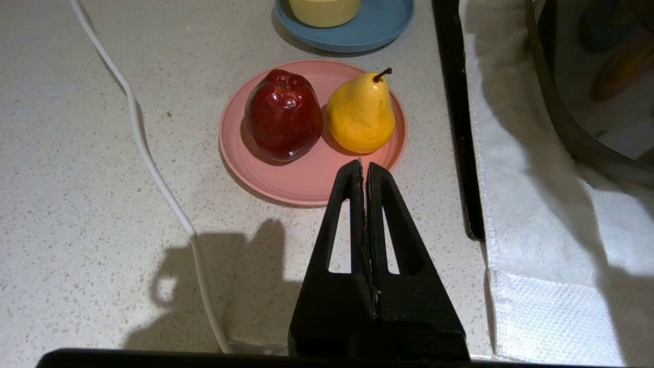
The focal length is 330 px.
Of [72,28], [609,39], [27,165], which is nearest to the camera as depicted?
[609,39]

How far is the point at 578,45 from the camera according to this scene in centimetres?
30.7

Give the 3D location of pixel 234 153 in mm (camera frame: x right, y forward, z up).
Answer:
(-98, 349, 38)

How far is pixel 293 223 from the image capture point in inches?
12.88

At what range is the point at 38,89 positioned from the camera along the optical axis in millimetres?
411

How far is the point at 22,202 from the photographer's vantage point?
0.335 m

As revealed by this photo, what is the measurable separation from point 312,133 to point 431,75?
21.2 cm

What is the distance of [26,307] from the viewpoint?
286 millimetres

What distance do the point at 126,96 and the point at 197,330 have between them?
0.301 metres

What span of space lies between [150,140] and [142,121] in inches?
1.26

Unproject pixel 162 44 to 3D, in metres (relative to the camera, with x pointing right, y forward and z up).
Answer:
(-0.227, 0.454, 0.198)

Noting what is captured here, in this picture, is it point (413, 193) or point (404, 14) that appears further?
point (404, 14)

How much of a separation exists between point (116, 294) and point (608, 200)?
0.474 metres

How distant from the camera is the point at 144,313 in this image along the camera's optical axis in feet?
0.934

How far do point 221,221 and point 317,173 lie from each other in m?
0.108

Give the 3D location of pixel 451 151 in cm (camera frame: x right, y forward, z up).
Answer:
(13.8, 37.0, 4.2)

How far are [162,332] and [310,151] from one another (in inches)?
8.52

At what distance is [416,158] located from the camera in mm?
365

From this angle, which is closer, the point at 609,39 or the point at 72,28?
the point at 609,39

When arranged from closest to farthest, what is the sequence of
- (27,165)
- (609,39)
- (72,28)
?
(609,39), (27,165), (72,28)

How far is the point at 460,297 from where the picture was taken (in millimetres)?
291

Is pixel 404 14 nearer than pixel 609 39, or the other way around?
pixel 609 39

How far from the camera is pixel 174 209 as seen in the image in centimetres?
33.1
